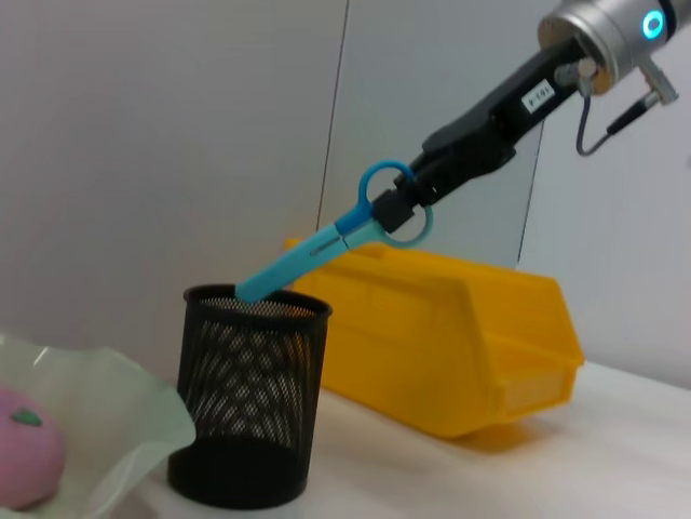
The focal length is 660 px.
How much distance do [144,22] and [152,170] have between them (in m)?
0.10

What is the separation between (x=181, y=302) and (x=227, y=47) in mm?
192

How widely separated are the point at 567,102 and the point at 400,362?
51.5 cm

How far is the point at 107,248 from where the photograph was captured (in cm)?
44.5

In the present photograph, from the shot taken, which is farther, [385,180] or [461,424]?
[385,180]

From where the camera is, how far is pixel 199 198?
49.1 cm

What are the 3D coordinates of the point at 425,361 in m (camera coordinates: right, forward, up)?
(0.063, 0.472, -0.071)

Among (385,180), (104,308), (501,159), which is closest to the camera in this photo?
(501,159)

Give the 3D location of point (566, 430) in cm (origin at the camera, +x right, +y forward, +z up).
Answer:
(18.5, 53.7, -13.6)

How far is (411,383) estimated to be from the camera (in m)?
0.48

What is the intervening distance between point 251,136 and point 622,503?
0.36 metres

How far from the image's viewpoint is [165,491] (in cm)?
34.6

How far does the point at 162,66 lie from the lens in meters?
0.45

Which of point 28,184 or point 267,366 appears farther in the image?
point 28,184

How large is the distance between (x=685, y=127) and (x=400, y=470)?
0.58 m

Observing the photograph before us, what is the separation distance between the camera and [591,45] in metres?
0.37

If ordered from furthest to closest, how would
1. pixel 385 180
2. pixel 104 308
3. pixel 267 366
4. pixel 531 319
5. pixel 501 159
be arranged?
1. pixel 385 180
2. pixel 531 319
3. pixel 104 308
4. pixel 501 159
5. pixel 267 366

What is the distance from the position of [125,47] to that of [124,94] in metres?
0.03

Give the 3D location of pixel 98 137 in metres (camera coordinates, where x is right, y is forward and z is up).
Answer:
(-0.155, 0.428, 0.081)

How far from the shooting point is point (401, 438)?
0.47 m

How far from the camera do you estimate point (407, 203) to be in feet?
1.27

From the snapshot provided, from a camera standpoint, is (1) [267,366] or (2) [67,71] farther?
(2) [67,71]

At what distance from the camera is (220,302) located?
0.39m
